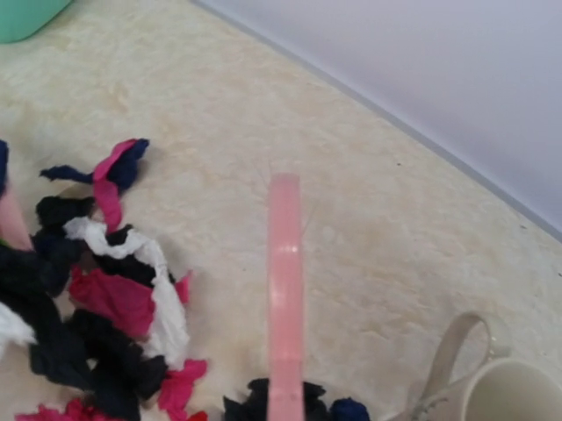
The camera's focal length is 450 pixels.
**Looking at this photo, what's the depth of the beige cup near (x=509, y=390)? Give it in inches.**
9.2 in

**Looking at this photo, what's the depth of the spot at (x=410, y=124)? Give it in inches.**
22.3 in

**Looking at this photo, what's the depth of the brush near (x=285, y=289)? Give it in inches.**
4.8 in

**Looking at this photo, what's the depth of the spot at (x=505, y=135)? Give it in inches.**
20.1 in

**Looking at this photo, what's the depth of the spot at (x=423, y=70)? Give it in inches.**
20.3 in

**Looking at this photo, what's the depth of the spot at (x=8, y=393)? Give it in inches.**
10.5 in

